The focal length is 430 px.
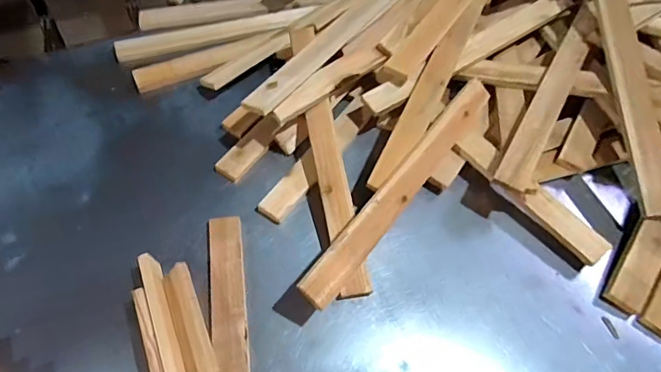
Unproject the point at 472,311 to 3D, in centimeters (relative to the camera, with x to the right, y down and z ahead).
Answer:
(21.3, 19.0, 67.0)

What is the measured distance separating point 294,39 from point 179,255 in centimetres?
47.2

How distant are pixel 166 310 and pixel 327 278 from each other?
227 mm

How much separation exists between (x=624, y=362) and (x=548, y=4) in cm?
71.3

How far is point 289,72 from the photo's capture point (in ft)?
2.432

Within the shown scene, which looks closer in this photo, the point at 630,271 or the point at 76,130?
the point at 630,271

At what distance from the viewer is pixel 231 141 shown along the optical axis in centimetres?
79.6

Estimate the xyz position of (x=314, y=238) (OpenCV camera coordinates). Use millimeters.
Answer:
(-27, 84, 694)

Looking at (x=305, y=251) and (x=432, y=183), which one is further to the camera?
(x=432, y=183)

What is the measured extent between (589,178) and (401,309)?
466 mm

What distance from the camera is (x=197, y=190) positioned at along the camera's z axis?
2.430 ft

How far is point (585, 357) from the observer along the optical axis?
0.651 meters

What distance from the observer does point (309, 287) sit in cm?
56.4

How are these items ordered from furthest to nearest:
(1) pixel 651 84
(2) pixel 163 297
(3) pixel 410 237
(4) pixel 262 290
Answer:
(1) pixel 651 84, (3) pixel 410 237, (4) pixel 262 290, (2) pixel 163 297

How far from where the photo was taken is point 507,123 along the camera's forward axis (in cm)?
82.6

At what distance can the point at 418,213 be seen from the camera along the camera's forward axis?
0.753 meters

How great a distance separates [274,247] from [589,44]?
73.0cm

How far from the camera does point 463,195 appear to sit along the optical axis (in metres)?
0.787

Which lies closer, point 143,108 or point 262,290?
point 262,290

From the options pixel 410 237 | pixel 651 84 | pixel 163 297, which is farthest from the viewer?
pixel 651 84

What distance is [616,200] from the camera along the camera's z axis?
32.57 inches

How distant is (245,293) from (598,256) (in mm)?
558

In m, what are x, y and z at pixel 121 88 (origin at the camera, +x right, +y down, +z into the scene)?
(-0.424, -0.196, 0.849)
